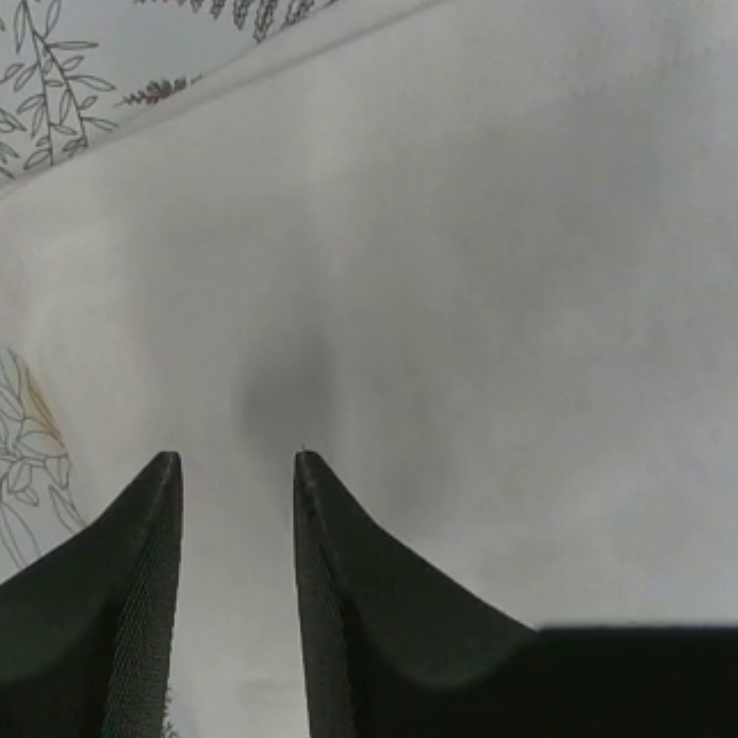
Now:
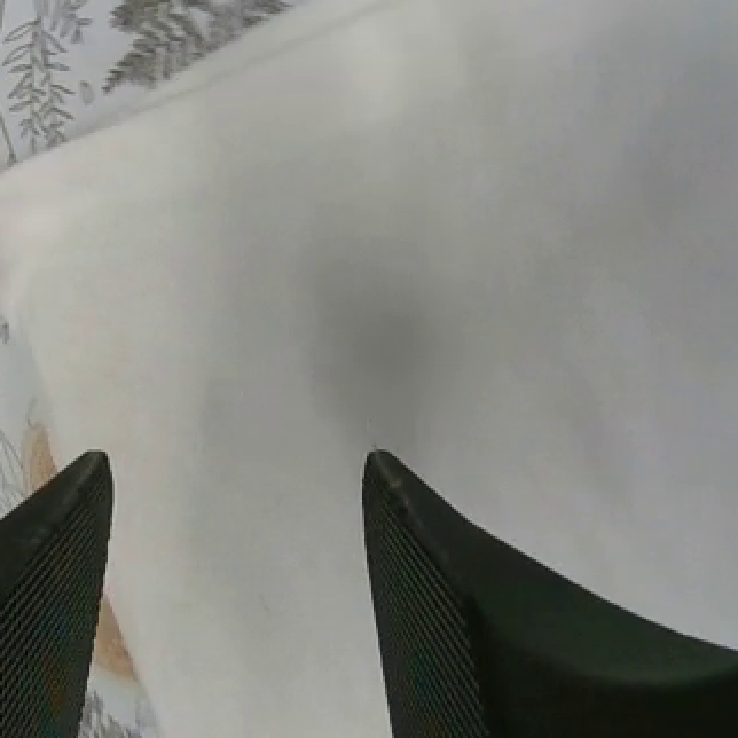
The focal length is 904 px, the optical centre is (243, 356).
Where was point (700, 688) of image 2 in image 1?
on the gripper
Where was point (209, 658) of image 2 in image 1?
[261, 593]
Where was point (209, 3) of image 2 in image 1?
out of view
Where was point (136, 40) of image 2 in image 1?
out of view
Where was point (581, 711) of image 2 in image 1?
on the gripper
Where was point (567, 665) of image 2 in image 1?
on the gripper
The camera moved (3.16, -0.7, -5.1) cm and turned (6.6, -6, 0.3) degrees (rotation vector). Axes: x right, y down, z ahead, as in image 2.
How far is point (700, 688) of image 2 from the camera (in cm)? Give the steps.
Same point in image 1: it moves with the camera, so can't triangulate
Depth ≈ 4.2 cm
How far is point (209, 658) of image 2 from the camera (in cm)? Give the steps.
Same point in image 1: (261, 593)
Lens distortion: small
Without the rotation = (261, 593) rotated by (-6.6, 6, -0.3) degrees = (360, 710)
Shift in x = 360 − 209 = 151 px
Pixels from centre = 360 − 243 = 117 px
Depth = (focal length × move right − pixels from centre × move ahead) ÷ shift = (904 × 3.16 − 117 × (-5.1)) ÷ 151 = (2856.64 − (-596.7)) ÷ 151 = 3453.34 ÷ 151 = 22.9 cm
